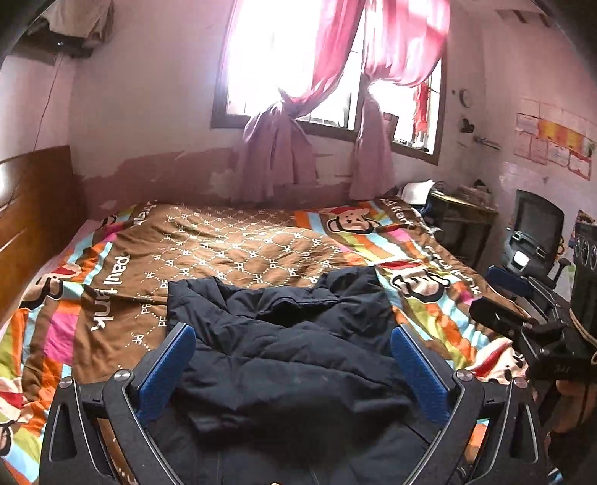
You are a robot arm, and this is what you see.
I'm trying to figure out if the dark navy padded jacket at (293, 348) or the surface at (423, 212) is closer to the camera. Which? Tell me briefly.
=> Closer: the dark navy padded jacket at (293, 348)
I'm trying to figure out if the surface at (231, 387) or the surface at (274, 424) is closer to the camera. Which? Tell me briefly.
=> Closer: the surface at (274, 424)
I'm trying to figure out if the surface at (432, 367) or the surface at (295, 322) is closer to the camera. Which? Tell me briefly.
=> Closer: the surface at (432, 367)
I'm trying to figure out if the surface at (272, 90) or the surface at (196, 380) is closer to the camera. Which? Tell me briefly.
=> Closer: the surface at (196, 380)
